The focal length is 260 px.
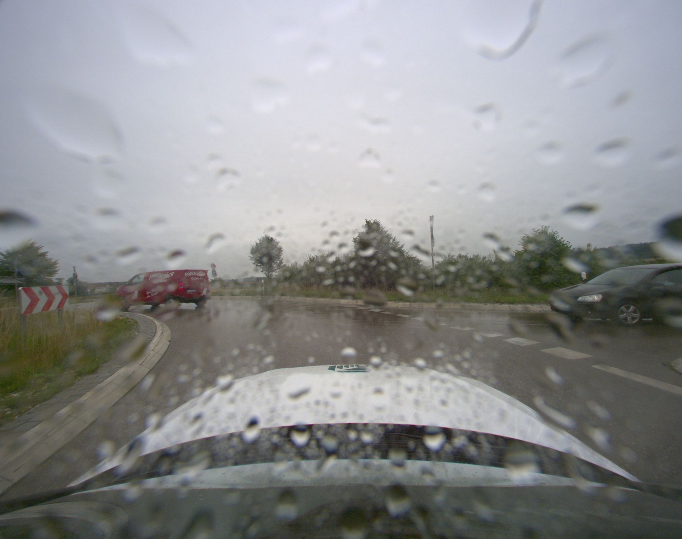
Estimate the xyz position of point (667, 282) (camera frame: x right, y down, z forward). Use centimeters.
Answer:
(806, 37, 640)

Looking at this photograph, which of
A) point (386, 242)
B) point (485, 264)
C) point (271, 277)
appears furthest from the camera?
point (271, 277)

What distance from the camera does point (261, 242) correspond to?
27.1m

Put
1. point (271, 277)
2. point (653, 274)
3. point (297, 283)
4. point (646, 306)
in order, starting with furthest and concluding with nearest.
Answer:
point (271, 277), point (297, 283), point (653, 274), point (646, 306)

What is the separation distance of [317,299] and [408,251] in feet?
40.0

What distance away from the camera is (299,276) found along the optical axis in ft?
78.2

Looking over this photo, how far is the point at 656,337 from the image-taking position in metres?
5.06

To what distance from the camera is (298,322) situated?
7.72 meters

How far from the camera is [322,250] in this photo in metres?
25.8

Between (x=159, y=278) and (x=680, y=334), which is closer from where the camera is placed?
(x=680, y=334)

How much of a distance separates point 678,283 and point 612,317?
76.8 inches

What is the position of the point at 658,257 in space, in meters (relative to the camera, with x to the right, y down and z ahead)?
(21.77, -0.70, 17.77)

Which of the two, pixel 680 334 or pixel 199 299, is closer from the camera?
pixel 680 334

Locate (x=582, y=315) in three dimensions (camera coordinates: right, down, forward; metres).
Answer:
(6.14, 1.22, 6.61)

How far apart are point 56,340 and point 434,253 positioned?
11.6 meters

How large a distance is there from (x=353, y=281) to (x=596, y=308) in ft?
51.9

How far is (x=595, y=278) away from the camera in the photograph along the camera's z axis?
7613 mm

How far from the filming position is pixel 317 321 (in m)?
7.78

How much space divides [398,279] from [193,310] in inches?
533

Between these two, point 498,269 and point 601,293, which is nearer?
point 601,293

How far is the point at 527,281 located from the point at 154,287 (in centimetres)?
2152

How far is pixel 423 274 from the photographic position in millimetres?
20379

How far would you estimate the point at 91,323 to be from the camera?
19.3ft
